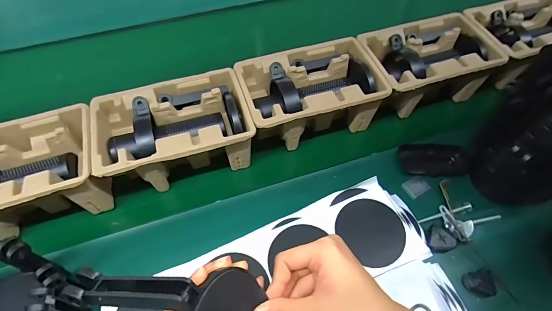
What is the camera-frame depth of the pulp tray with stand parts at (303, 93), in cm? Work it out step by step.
Edges: (252, 118), (386, 80)
True size parallel to the image plane ~ 24.1 cm
Apparent size = sqrt((386 - 252)**2 + (118 - 80)**2) = 139 px
Focal length ~ 320 px
Distance from the camera = focal length * true size / apparent size = 320 * 24.1 / 139 = 55.5 cm
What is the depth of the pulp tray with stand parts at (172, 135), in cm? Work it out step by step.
Edges: (91, 166), (256, 128)
True size parallel to the image plane ~ 27.0 cm
Apparent size = sqrt((256 - 91)**2 + (166 - 128)**2) = 169 px
Distance from the camera = focal length * true size / apparent size = 320 * 27.0 / 169 = 51.1 cm
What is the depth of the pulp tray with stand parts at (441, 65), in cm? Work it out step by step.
Edges: (357, 36), (508, 59)
True size parallel to the image plane ~ 28.1 cm
Apparent size = sqrt((508 - 357)**2 + (59 - 36)**2) = 153 px
Distance from the camera = focal length * true size / apparent size = 320 * 28.1 / 153 = 58.8 cm
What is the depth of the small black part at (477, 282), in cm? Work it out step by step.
Edges: (461, 282), (494, 282)
True size parallel to the image plane ~ 4.5 cm
Apparent size = 494 - 461 = 33 px
Distance from the camera = focal length * true size / apparent size = 320 * 4.5 / 33 = 43.6 cm
